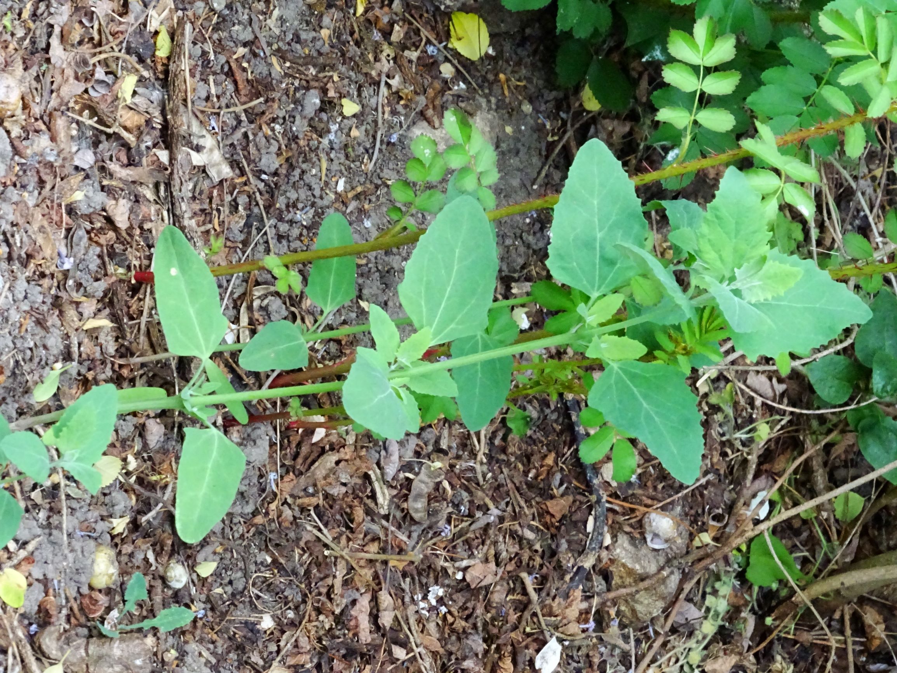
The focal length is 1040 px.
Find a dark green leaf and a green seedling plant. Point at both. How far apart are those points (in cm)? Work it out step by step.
Dark green leaf: at (187, 297), depth ≈ 45.6 cm
Green seedling plant: at (131, 605), depth ≈ 52.8 cm
Offset across the image ≈ 16.0 cm
Depth offset = 52.8 − 45.6 = 7.2 cm
Distance = √(offset across the image² + depth offset²) = √(16.0² + 7.2²) = 17.5 cm
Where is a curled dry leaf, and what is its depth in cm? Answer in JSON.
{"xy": [424, 489], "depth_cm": 65.0}
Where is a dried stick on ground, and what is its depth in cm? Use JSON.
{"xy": [181, 132], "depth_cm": 57.5}
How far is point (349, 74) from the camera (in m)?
0.652
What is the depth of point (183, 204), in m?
0.574
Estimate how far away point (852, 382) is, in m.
0.756
